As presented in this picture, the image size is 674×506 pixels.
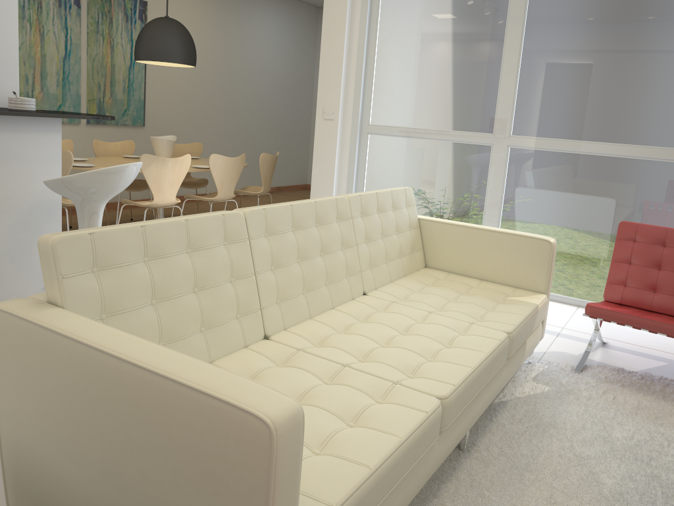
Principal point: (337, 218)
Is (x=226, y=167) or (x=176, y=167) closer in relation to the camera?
(x=176, y=167)

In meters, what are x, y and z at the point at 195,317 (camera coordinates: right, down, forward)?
(-0.47, 0.33, 1.94)

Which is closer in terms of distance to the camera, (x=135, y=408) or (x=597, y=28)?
(x=135, y=408)

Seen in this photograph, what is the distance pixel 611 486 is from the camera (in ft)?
7.20

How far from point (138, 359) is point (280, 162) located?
28.6 feet

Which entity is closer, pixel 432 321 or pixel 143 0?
pixel 432 321

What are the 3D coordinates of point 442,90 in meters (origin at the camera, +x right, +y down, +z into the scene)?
(0.90, -1.09, 4.97)

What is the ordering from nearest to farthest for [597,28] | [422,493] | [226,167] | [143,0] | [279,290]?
[422,493], [279,290], [597,28], [226,167], [143,0]

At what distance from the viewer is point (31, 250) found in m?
3.01

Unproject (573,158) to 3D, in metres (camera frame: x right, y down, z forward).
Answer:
(1.82, -0.46, 4.48)

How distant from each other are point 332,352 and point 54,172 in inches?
73.5

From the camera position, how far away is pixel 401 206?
3376 millimetres

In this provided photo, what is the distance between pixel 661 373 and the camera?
3353mm

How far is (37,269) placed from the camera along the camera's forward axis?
120 inches

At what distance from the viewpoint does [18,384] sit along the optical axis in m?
1.51

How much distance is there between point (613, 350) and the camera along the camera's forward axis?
12.0 feet

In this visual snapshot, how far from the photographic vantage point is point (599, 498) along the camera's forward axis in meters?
2.12

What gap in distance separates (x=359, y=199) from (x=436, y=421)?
4.58 ft

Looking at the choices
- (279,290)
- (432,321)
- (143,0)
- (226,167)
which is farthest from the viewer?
(143,0)

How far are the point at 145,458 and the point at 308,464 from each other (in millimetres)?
403

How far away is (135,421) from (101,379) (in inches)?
5.1

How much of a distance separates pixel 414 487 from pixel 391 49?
4.14 meters

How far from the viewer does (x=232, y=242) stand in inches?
84.5
